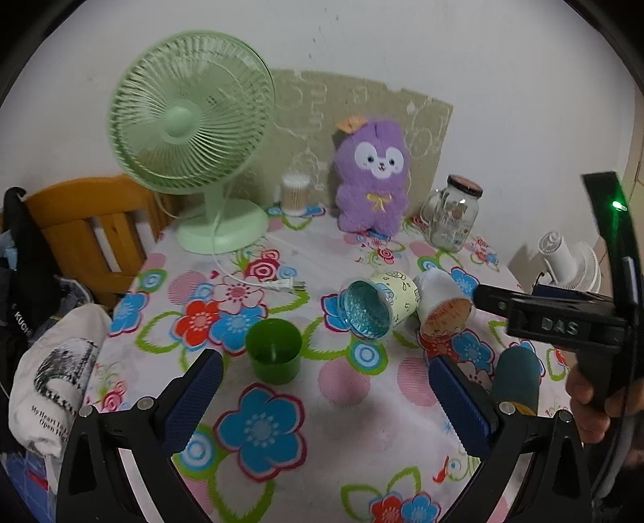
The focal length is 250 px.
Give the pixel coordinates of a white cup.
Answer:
(441,304)

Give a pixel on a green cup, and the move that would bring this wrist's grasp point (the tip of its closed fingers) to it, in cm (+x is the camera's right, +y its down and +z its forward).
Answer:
(275, 349), offset (-5.1, 3.7, 11.8)

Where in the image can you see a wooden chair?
(89, 225)

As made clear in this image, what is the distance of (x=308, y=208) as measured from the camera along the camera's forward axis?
1.660 ft

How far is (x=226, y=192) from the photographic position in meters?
0.376

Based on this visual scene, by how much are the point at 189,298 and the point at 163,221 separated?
0.268 m

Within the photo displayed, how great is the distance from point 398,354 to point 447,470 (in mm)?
148

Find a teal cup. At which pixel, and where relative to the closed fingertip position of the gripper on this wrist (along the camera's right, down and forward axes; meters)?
(517, 378), offset (0.210, 0.071, 0.061)

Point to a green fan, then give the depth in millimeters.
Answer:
(193, 133), 207 millimeters

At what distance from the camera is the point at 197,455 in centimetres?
15.9

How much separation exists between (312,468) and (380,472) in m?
0.062

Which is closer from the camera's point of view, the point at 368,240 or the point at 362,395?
the point at 362,395

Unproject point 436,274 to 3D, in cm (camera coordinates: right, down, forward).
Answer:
(14.1, -0.8, 28.7)

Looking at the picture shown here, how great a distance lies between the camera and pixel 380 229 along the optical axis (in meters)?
0.448

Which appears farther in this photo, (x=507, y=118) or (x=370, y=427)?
(x=507, y=118)

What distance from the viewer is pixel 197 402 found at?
0.081 meters

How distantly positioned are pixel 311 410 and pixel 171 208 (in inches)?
18.09

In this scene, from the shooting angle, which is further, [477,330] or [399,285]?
[477,330]

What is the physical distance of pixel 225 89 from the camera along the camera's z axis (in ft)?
0.626

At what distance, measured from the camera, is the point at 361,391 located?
0.762ft

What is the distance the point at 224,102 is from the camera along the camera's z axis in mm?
201

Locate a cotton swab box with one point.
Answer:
(295, 193)

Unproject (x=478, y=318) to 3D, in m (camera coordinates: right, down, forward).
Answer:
(0.236, 0.056, 0.324)
